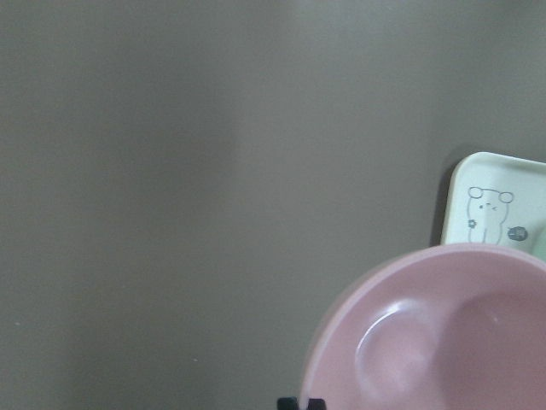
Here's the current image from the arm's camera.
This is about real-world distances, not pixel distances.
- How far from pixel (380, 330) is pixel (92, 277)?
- 23 cm.
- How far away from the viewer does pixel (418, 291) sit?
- 21 cm.
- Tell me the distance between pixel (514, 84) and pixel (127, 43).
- 39 cm.
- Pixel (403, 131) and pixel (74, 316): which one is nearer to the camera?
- Pixel (74, 316).
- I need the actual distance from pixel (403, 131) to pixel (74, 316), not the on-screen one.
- 34 cm.
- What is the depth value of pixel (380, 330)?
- 22 cm.
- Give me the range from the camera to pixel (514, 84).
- 43 cm.
